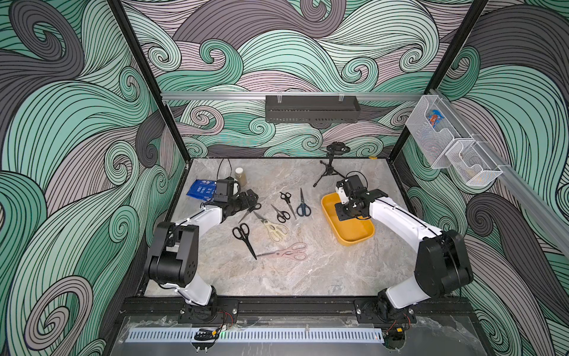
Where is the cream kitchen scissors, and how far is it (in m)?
(275, 231), 0.938 m
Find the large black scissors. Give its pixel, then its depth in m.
(242, 233), 0.940 m
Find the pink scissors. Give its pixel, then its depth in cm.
(293, 252), 88.5 cm
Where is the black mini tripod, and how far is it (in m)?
(336, 147), 0.886 m
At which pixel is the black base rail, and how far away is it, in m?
(160, 308), 0.760 m
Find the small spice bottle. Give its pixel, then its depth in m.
(241, 177), 1.048 m
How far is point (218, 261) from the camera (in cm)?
86.5
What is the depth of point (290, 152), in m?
1.268
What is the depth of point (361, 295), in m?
0.794
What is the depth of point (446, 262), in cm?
47.5
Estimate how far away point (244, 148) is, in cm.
123.3
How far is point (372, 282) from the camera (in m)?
0.813
